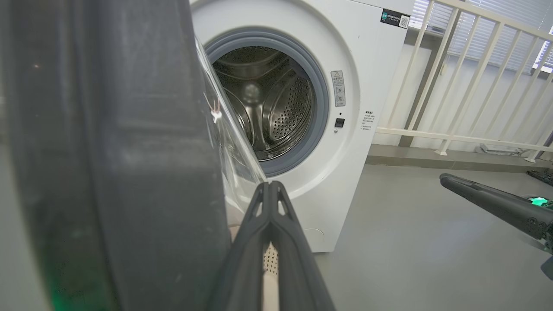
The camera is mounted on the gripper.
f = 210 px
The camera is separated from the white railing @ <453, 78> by 47.5 inches.
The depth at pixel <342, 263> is 26.3 inches.
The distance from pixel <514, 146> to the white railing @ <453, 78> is 28.7 inches.
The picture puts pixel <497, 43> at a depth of 44.2 inches.
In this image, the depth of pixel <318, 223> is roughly 24.5 inches.
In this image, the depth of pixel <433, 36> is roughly 45.6 inches.
